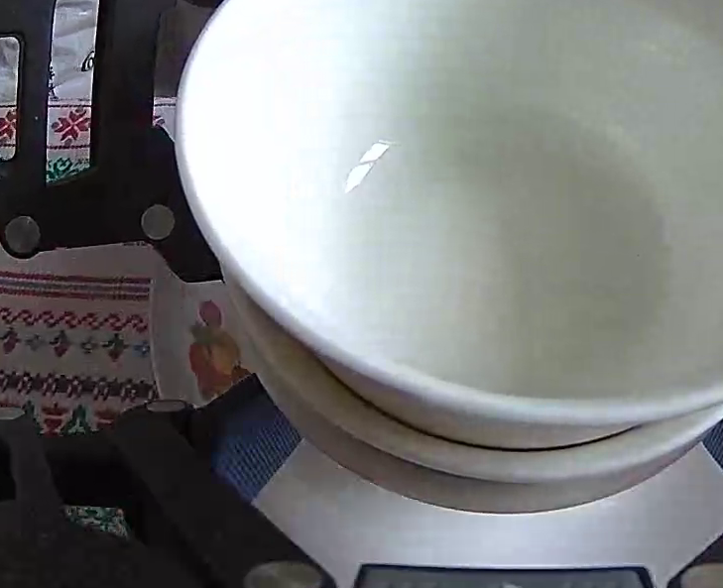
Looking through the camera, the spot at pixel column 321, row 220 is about 13.4 cm away.
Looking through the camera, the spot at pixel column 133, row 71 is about 13.3 cm away.
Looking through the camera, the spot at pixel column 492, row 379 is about 12.3 cm away.
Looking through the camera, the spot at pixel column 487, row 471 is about 9.1 cm away.
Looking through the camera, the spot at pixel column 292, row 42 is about 12.2 cm away.
